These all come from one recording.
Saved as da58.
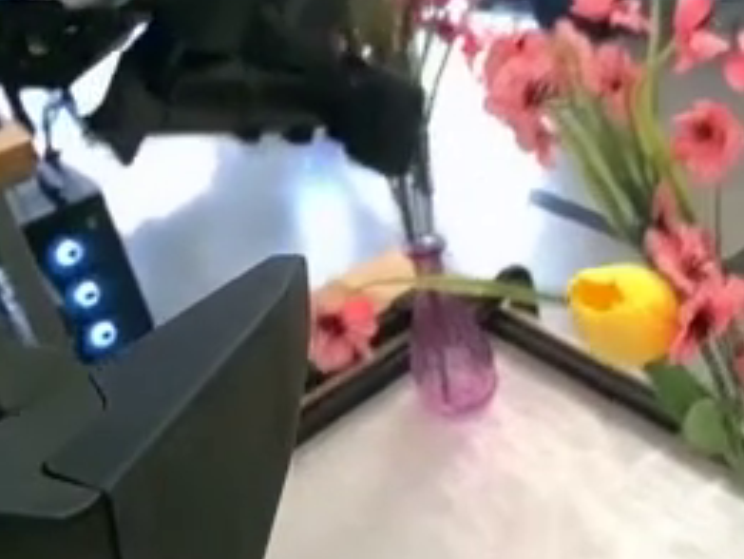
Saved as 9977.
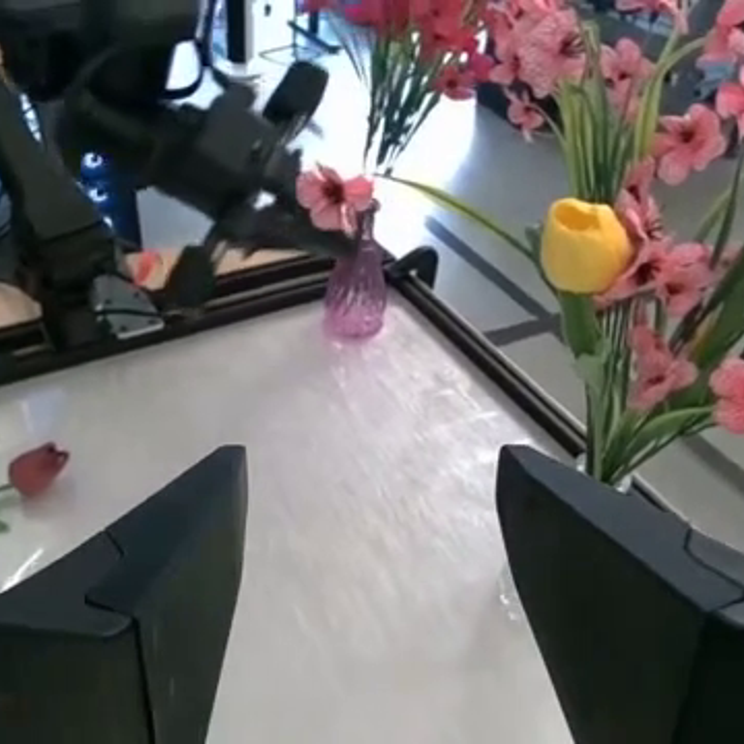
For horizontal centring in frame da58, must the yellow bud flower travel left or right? left
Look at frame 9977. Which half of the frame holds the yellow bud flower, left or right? right
